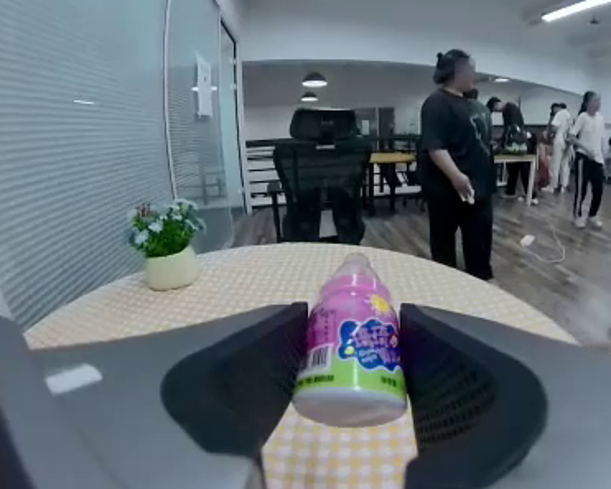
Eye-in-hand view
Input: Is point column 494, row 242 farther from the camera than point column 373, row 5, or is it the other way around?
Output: point column 373, row 5
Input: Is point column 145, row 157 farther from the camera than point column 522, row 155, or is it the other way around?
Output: point column 522, row 155
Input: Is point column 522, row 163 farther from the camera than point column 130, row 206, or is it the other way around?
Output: point column 522, row 163
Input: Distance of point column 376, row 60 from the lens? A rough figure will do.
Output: 275cm
